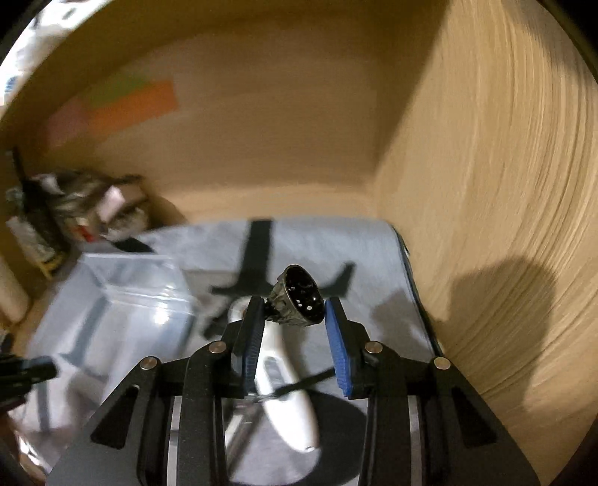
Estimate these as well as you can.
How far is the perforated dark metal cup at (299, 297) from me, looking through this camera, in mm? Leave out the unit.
118
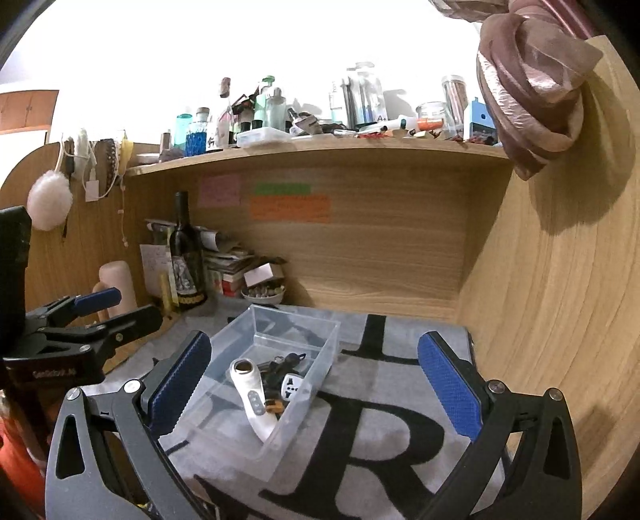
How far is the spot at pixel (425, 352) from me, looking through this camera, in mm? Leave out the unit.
102
